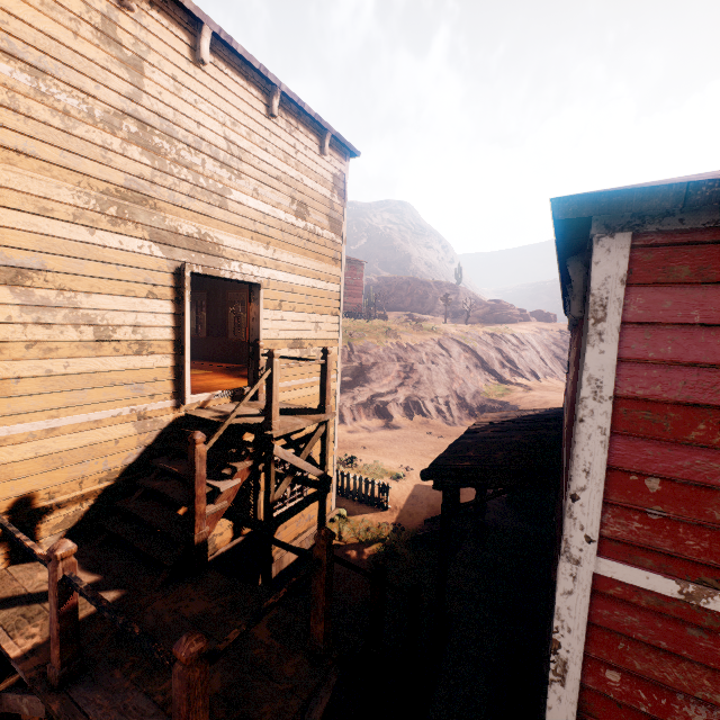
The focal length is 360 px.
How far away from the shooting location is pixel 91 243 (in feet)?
15.6

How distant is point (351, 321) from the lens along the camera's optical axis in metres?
34.7

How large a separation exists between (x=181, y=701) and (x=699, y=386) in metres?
3.37

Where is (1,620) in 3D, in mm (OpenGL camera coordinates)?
(-3513, -2553, -3529)

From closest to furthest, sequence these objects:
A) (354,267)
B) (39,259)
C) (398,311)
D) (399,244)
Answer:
(39,259) → (354,267) → (398,311) → (399,244)

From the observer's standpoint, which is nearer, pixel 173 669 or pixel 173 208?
pixel 173 669

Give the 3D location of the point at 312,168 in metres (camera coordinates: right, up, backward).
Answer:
(-1.13, 4.52, -8.49)

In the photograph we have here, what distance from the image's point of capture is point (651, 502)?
2045mm

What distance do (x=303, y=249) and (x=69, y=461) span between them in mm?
5992

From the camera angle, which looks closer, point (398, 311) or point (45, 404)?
point (45, 404)

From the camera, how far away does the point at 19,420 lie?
428 cm

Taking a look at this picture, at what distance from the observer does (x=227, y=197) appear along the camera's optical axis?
6.53m

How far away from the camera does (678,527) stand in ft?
6.56

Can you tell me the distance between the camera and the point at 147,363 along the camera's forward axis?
18.2 feet

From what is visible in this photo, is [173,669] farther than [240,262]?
No

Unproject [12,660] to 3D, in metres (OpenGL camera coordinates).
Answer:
(-3.03, -2.63, -3.14)

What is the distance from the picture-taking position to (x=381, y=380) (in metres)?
26.1

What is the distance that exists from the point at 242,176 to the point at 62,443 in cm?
529

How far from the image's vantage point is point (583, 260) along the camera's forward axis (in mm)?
3033

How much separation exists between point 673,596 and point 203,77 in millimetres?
8365

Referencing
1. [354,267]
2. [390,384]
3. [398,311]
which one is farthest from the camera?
[398,311]

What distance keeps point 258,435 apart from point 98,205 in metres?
3.77

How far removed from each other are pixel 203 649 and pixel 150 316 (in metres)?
4.74
